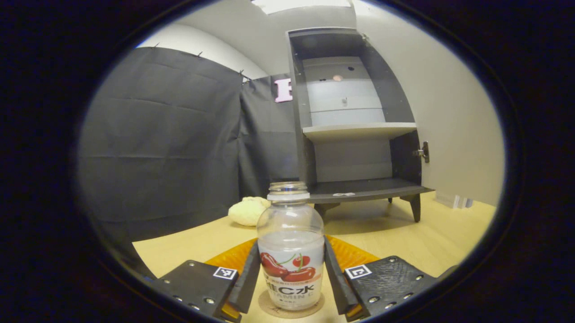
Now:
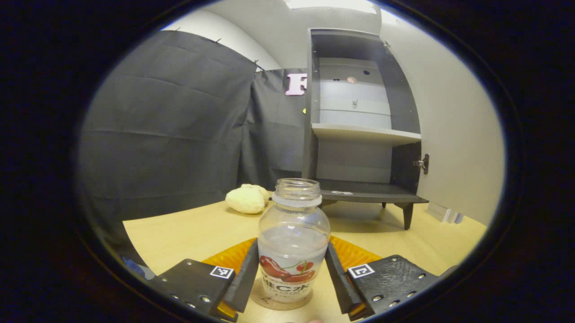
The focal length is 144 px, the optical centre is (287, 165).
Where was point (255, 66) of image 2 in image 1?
[241, 76]
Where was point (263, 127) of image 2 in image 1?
[257, 138]
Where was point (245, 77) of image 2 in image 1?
[233, 89]
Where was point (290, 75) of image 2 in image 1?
[277, 82]
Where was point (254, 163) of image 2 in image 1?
[254, 175]
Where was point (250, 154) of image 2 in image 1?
[249, 166]
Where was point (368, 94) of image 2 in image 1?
[356, 90]
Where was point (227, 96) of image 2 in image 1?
[217, 110]
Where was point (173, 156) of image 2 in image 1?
[172, 176]
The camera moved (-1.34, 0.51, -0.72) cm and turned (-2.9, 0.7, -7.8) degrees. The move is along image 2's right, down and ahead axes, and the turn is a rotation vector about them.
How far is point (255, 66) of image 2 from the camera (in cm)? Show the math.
Match in image 1: (241, 76)
Lens distortion: too large to triangulate
Depth ≈ 97.4 cm
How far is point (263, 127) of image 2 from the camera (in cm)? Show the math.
Match in image 1: (257, 138)
Lens distortion: too large to triangulate
Depth ≈ 88.4 cm
